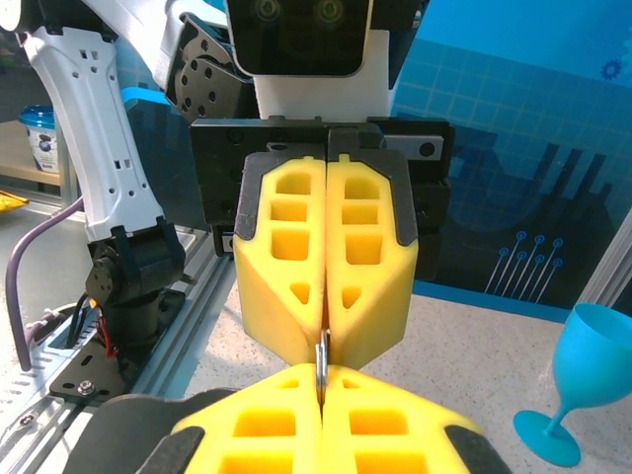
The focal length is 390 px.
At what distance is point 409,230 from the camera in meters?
0.108

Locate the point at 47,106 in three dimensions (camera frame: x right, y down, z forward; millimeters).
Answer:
(-516, -258, 731)

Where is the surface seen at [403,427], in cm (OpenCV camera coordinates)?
(1.6, 3.4, 7.0)

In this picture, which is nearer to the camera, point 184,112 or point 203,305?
point 184,112

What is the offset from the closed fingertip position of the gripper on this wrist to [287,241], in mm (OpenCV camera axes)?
(-10, -34, 15)

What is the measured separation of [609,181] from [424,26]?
0.428m

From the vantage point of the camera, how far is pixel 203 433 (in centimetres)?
6.2

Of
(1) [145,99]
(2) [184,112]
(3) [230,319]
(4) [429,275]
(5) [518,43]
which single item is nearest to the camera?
(4) [429,275]

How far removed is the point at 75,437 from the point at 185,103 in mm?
308

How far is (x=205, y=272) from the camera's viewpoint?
62.8 centimetres

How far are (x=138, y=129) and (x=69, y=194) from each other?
178 mm

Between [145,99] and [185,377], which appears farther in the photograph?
[145,99]

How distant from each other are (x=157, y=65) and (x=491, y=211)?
61.8 centimetres

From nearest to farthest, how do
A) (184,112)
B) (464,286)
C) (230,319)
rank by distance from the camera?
(184,112), (230,319), (464,286)

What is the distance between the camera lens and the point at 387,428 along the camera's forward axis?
2.87 inches

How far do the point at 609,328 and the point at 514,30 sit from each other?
1.478 feet

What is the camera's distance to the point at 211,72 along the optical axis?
238 mm

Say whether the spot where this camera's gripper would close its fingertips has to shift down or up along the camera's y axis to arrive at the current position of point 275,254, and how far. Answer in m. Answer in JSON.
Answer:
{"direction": "up", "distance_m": 0.031}

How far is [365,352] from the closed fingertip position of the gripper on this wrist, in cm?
1.4

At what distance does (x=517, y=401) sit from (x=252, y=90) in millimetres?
507

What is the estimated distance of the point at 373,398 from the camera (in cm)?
7.3

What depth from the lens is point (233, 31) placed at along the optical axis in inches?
4.75

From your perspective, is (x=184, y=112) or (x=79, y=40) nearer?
(x=184, y=112)

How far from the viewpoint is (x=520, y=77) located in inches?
24.06

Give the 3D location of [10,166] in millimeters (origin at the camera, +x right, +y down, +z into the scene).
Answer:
(-579, -141, 722)

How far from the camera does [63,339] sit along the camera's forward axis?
0.443m

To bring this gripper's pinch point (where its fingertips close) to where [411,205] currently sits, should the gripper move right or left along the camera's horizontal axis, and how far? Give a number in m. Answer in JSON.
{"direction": "right", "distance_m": 0.026}
